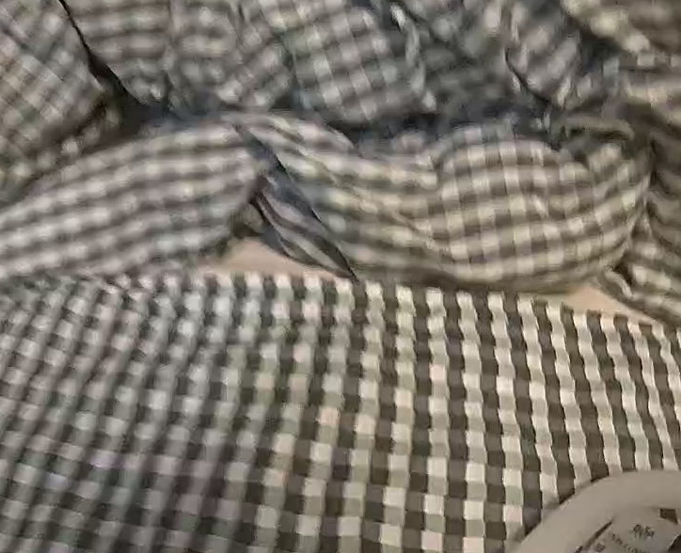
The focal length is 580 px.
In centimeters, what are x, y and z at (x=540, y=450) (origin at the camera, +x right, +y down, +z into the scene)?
(10.3, 8.5, 27.6)

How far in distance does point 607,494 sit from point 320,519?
0.449ft

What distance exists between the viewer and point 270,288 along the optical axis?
1.178ft

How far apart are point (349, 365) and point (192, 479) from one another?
10.4cm

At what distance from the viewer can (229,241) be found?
0.395 metres

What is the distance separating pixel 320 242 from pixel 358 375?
10.7cm

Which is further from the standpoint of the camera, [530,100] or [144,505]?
[530,100]

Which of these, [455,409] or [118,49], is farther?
[118,49]

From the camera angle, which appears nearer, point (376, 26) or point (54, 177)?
point (376, 26)

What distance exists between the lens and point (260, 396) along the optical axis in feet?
0.985

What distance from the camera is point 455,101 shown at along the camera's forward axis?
0.342 meters

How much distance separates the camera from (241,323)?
347mm

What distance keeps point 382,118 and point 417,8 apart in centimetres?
8.1

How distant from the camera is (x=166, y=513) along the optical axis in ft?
0.794

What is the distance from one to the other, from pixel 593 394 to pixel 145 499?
0.246 metres

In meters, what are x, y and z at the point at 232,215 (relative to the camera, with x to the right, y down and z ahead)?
(-0.067, -0.040, 0.363)

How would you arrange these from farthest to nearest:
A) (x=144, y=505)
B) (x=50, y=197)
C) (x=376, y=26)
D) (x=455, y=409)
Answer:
(x=50, y=197), (x=376, y=26), (x=455, y=409), (x=144, y=505)

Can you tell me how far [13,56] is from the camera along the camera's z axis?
1.034ft

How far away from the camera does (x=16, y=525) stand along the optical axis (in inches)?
9.03

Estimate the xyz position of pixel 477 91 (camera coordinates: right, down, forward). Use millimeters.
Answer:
(79, -114, 331)

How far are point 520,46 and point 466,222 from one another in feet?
0.374

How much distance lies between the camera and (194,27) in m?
0.337

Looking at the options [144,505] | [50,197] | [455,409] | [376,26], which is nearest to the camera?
[144,505]
